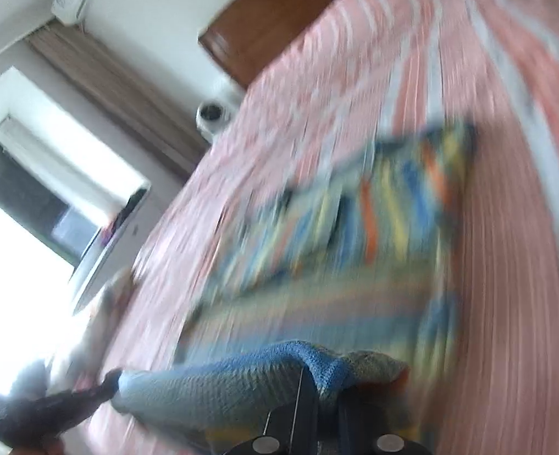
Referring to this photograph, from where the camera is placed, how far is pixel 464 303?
0.612 feet

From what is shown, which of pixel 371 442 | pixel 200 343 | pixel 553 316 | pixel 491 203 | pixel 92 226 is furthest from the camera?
pixel 92 226

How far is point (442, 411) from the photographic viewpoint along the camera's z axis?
0.149m

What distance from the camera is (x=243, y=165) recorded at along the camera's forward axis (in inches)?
31.05

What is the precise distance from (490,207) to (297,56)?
1.570 metres

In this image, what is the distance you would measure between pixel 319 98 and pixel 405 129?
418mm

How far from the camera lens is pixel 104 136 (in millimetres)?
2318

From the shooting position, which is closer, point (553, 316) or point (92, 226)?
point (553, 316)

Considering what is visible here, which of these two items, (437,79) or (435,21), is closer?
(437,79)

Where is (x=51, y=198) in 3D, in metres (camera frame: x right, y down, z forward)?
(-2.122, -0.367, 2.629)

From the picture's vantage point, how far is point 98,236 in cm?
260.6

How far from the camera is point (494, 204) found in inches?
8.72

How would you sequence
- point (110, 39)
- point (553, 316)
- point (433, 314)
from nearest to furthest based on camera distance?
point (553, 316) → point (433, 314) → point (110, 39)

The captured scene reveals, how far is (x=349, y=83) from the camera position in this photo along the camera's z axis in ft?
2.259

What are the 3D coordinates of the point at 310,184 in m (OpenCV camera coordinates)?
(0.041, -0.060, 0.463)

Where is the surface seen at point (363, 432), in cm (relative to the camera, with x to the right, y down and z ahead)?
(2.0, 5.0, 7.1)

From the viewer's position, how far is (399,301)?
222 millimetres

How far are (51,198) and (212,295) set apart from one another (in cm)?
301.7

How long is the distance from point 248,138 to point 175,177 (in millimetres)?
1860

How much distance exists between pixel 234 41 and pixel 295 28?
1.351ft

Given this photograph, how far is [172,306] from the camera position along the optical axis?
540 mm

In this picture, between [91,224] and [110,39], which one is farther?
[91,224]

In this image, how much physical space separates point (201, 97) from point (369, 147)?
2367 millimetres
